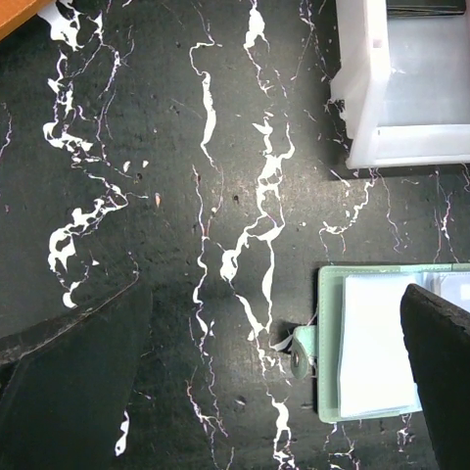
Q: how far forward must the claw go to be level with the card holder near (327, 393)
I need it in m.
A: 0.02 m more.
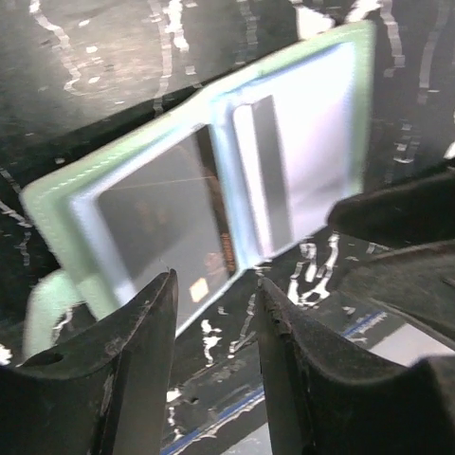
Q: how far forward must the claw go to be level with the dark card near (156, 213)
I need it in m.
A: 0.02 m more.
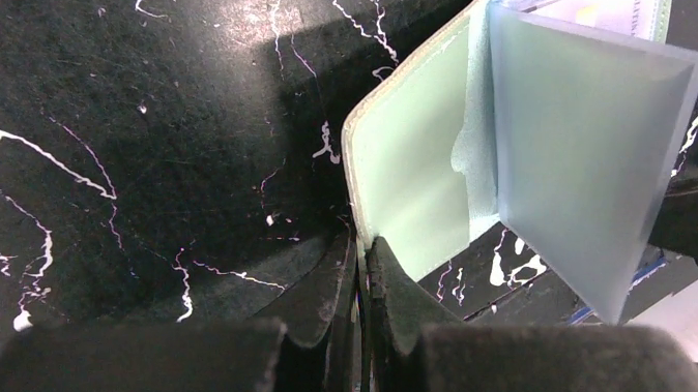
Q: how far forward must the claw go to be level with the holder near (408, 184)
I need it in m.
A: 0.02 m more.
